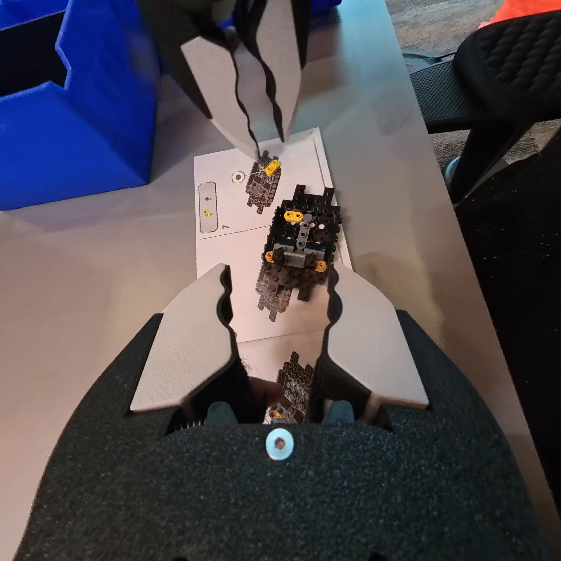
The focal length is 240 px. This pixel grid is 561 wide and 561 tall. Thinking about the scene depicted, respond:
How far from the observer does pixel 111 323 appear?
20.5 centimetres

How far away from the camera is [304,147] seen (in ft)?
0.729

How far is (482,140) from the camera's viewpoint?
317mm

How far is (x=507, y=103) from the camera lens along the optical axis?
0.233m

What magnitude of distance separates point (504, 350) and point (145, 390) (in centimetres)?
21.1

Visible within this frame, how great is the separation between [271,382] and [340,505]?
130 mm

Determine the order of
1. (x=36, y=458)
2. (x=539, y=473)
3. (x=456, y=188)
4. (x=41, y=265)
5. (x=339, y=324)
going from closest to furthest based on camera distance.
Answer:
(x=339, y=324)
(x=539, y=473)
(x=36, y=458)
(x=41, y=265)
(x=456, y=188)

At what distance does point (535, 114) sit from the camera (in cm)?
23.4

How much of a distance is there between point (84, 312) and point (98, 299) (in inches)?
0.63

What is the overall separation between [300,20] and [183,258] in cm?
18.5

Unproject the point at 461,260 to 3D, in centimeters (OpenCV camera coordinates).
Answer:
(13.3, -1.4, 17.2)

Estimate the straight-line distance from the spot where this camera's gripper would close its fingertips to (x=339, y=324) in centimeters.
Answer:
6.8

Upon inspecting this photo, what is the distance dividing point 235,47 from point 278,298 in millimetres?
321

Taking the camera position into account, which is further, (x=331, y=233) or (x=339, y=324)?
(x=331, y=233)

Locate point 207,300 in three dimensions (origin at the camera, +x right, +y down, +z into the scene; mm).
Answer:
(-31, 8, 98)

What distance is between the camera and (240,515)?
0.041 m

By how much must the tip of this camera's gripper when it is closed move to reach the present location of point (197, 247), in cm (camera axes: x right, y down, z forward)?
(-7.5, -2.1, 6.8)

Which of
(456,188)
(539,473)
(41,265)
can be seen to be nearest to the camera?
(539,473)

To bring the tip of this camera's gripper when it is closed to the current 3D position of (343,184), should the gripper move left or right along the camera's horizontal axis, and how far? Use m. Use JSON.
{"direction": "right", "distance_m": 0.055}

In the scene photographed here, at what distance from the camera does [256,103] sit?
0.826ft

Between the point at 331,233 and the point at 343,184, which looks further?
the point at 343,184

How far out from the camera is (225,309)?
100 mm

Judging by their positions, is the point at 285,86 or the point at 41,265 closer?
the point at 285,86

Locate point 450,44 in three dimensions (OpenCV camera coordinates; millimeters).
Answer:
(808, -1123, 1121)

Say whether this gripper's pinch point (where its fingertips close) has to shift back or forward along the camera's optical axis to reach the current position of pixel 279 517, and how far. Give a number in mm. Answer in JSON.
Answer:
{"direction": "back", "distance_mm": 104}

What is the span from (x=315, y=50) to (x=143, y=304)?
0.324 metres

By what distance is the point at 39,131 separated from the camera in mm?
172
